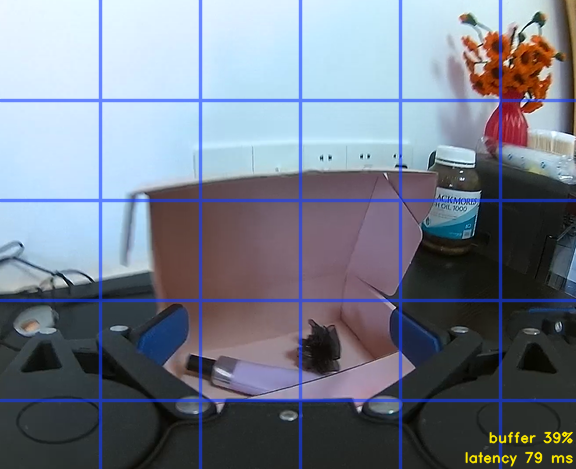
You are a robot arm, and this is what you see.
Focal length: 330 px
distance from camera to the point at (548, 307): 32.6 centimeters
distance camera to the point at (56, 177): 34.7 centimeters
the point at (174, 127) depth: 40.7 centimeters
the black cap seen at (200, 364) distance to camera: 23.5 centimeters
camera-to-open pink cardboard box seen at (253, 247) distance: 24.3 centimeters
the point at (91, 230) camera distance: 39.0 centimeters
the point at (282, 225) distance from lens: 23.9 centimeters
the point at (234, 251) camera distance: 23.8 centimeters
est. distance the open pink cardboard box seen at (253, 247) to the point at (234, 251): 1.5 centimeters
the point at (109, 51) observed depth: 33.2 centimeters
